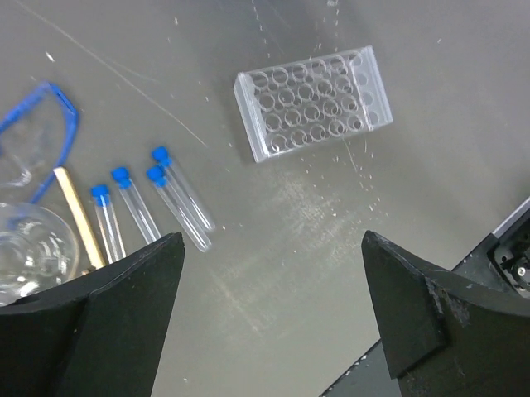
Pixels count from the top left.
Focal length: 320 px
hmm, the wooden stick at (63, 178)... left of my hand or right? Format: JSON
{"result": "left"}
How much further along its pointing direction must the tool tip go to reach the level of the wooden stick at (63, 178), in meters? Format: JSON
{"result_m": 0.101}
